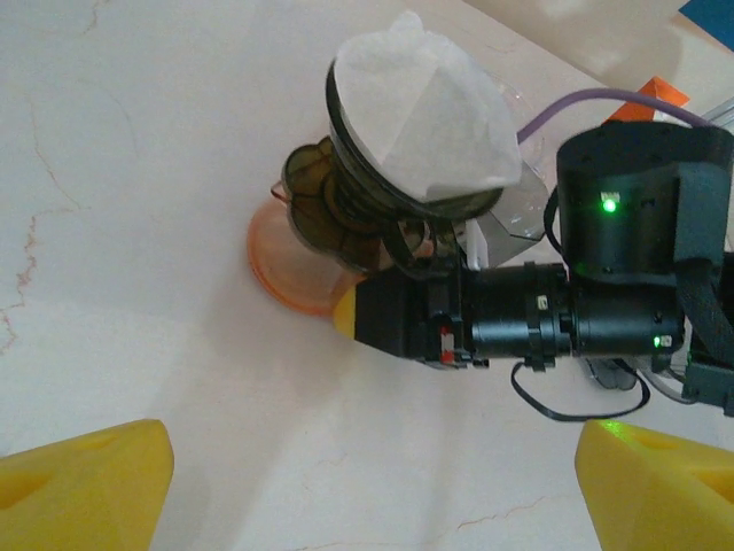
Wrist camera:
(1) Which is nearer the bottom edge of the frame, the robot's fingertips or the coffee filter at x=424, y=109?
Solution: the robot's fingertips
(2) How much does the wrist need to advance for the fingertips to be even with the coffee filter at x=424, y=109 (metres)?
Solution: 0.146 meters
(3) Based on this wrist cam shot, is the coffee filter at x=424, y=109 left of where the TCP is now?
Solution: no
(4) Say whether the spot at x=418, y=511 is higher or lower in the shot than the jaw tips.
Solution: lower
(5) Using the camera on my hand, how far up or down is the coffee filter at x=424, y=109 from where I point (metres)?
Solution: up 0.051 meters
